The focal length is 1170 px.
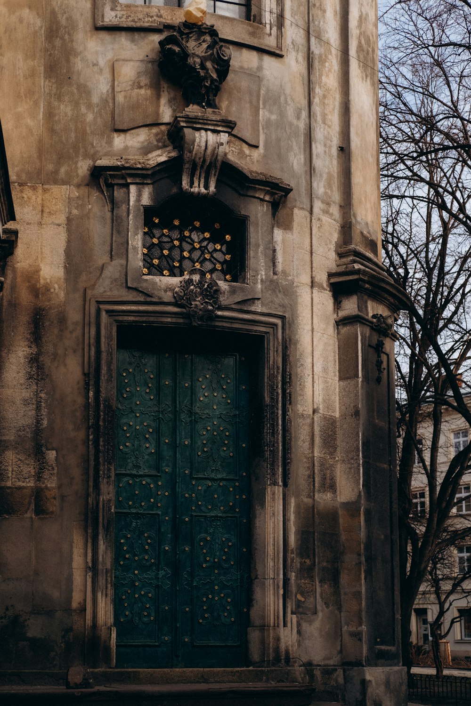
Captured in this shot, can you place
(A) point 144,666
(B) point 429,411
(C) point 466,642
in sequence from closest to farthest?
(A) point 144,666 → (B) point 429,411 → (C) point 466,642

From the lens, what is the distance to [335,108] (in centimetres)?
1467

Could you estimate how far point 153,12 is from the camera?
1363 cm

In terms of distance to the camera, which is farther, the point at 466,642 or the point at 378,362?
the point at 466,642

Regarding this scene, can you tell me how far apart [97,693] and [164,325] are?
396 centimetres

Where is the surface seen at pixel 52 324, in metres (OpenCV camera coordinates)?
(-1.99, -0.30, 12.65)

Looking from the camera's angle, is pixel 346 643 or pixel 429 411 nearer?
pixel 346 643

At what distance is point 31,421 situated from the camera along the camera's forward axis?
12.4 metres

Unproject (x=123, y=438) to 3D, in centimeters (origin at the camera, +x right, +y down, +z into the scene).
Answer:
(-124, 95, 1291)

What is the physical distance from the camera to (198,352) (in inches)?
528

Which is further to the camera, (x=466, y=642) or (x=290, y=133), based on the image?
(x=466, y=642)

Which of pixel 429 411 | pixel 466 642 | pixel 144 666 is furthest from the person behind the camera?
pixel 466 642

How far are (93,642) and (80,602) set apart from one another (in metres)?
0.43

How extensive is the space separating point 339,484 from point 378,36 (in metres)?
6.49

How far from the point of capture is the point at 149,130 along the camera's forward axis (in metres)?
13.3

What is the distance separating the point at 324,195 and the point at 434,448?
9.62 meters

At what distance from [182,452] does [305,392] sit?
1.60m

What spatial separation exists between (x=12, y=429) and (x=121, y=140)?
3513mm

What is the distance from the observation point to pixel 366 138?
1503 centimetres

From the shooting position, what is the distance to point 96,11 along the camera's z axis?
13.5 meters

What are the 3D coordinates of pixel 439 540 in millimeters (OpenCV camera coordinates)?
(4025, 3691, 23016)

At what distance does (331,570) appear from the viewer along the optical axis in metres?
13.2

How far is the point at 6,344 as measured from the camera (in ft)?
41.1
